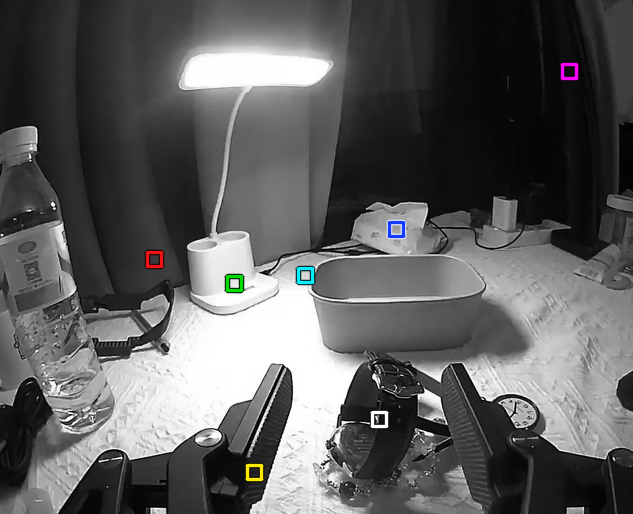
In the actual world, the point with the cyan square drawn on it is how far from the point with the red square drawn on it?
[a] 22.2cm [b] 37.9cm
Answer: [a] 22.2cm
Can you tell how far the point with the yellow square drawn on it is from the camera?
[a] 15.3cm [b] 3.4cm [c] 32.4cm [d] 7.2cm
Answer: [d] 7.2cm
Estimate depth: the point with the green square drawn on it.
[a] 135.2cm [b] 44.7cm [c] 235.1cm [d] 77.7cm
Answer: [b] 44.7cm
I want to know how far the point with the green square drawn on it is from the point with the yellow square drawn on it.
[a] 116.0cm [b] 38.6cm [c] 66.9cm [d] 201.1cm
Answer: [b] 38.6cm
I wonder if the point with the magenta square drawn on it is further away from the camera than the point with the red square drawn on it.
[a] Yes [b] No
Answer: [a] Yes
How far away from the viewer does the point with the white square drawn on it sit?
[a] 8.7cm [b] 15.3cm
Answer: [b] 15.3cm
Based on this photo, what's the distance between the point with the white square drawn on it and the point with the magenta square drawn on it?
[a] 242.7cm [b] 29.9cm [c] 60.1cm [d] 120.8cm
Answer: [d] 120.8cm
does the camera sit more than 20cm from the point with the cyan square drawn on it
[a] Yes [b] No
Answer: [a] Yes
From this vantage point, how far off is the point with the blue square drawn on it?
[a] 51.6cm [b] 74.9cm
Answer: [a] 51.6cm
